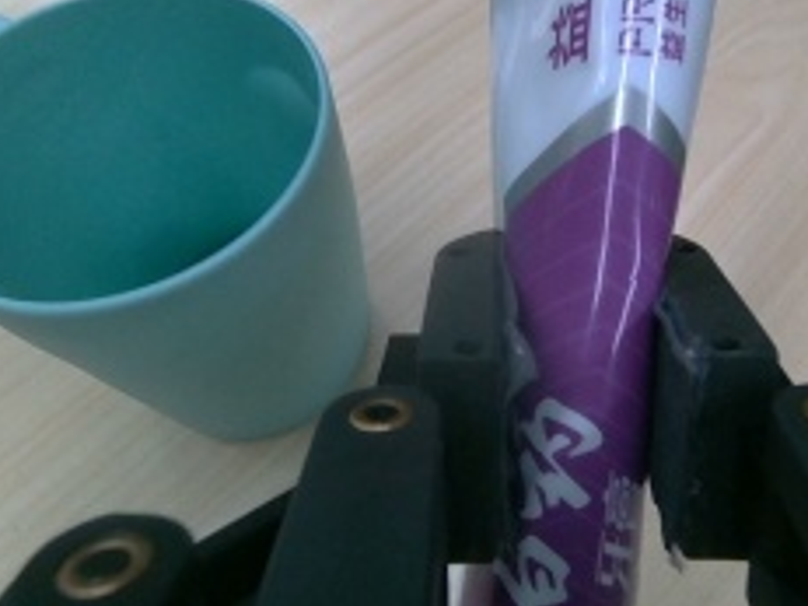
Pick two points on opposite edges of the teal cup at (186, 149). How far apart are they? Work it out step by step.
Real span ≈ 8.4 cm
Edge pixels: (74, 362), (264, 4)
Apparent span = √((264 - 74)² + (362 - 4)²) = 405 px
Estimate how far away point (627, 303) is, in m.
0.086
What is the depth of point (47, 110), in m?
0.171
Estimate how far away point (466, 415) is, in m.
0.076
